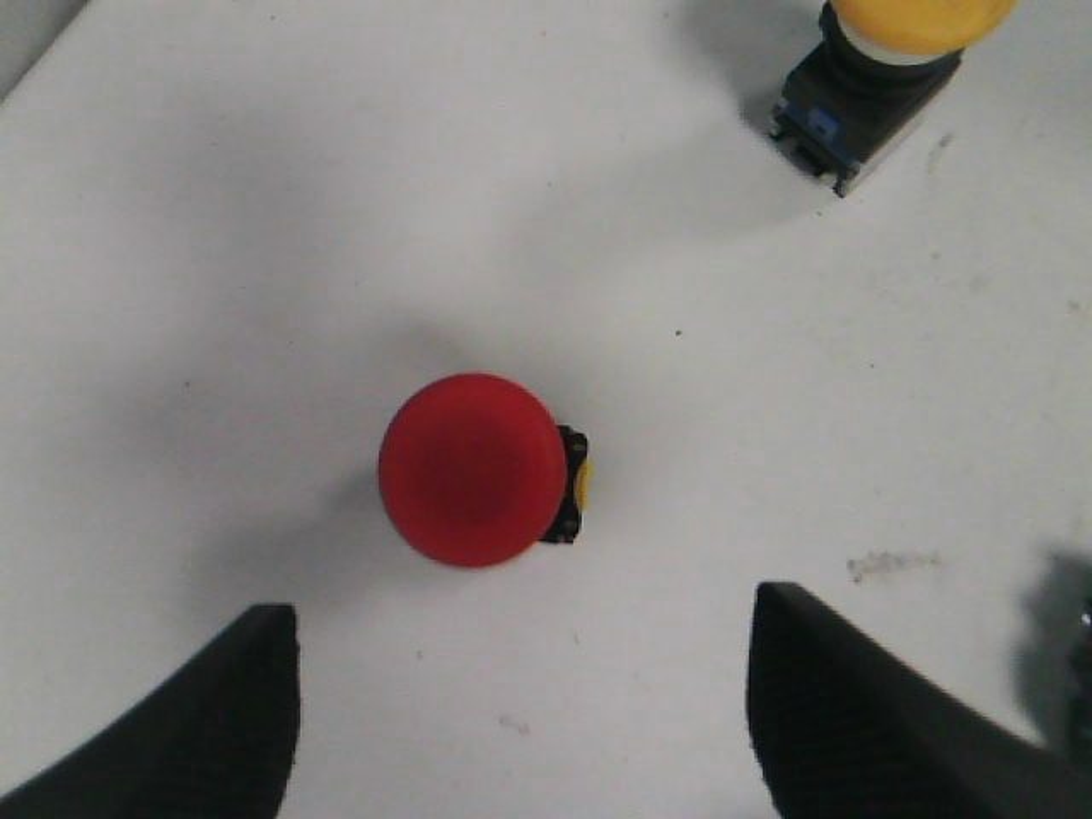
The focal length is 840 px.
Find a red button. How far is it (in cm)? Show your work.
Pixel: (471, 459)
Endpoints: (472, 374), (472, 565)
Span in pixels = 565 - 374 = 191 px
Real span ≈ 4.0 cm
Distance = focal length * real span / span in pixels = 840 * 4.0 / 191 = 17.6 cm
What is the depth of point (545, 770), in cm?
24.4
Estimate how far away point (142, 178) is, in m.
0.280
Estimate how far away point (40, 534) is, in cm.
26.3
